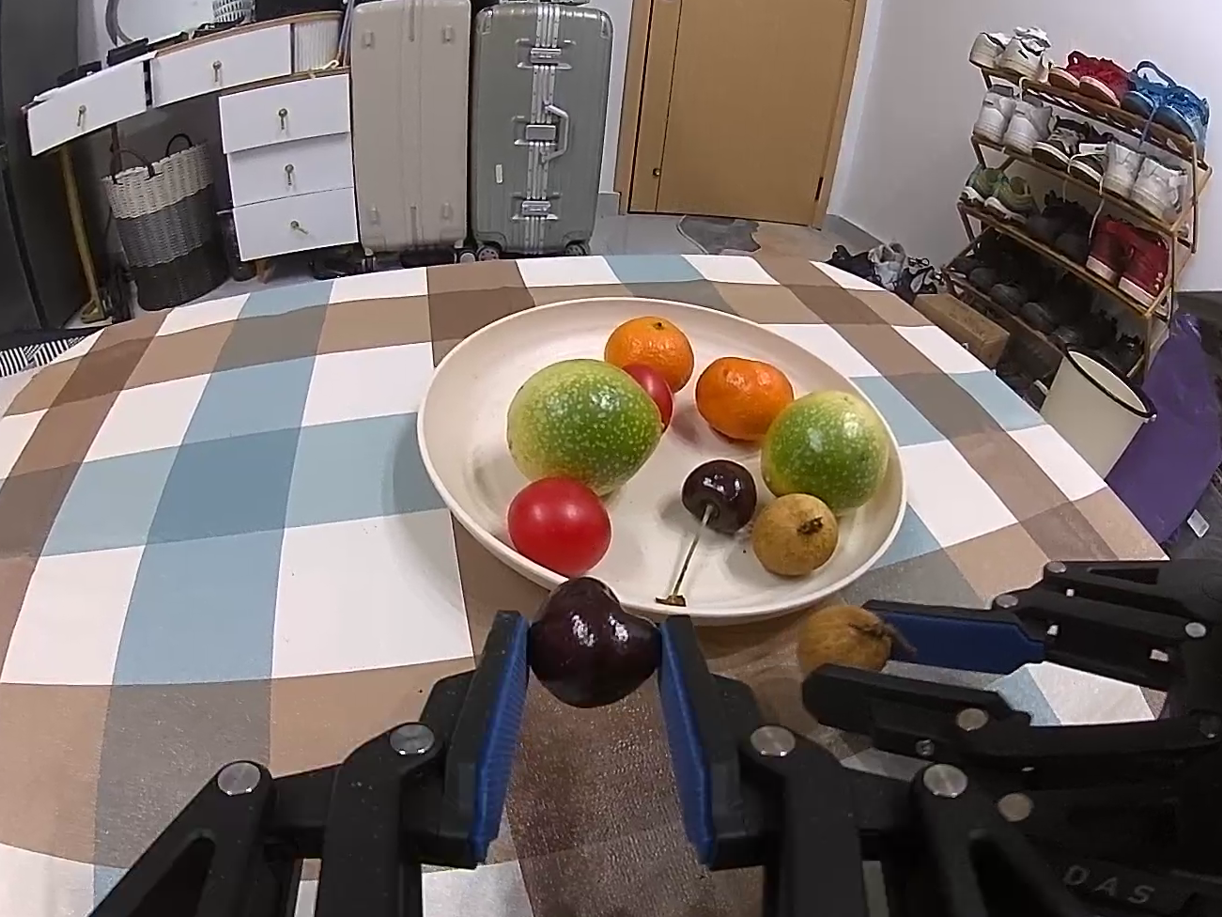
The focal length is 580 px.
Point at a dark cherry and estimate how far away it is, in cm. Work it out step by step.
Pixel: (592, 655)
Edge pixels: (539, 608), (638, 688)
Size in the image = √((638 − 539)² + (688 − 608)²) = 127 px
Real size ≈ 2.6 cm
Distance from the camera = focal length × real size ÷ size in the image = 580 × 2.6 ÷ 127 = 11.9 cm
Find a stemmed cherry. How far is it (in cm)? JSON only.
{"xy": [719, 495], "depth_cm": 19.6}
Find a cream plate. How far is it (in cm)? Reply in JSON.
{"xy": [458, 456], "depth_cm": 21.7}
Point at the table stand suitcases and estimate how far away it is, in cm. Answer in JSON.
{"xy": [543, 132], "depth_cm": 125.4}
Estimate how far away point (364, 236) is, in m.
1.354
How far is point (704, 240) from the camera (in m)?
1.841
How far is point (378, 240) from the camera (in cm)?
137.3
